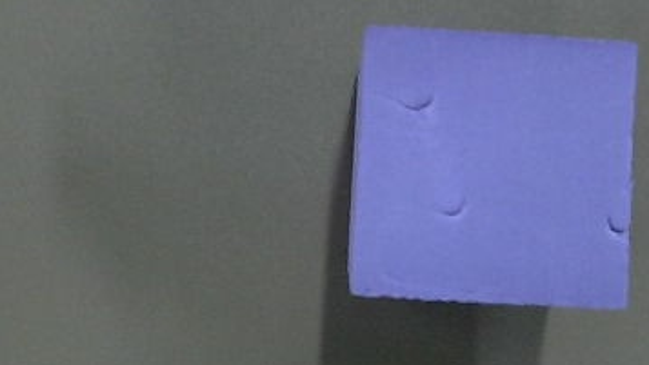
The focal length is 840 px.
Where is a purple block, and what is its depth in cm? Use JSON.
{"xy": [489, 189], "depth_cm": 18.4}
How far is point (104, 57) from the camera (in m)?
0.24
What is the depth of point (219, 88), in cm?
24.4
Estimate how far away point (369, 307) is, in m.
0.24
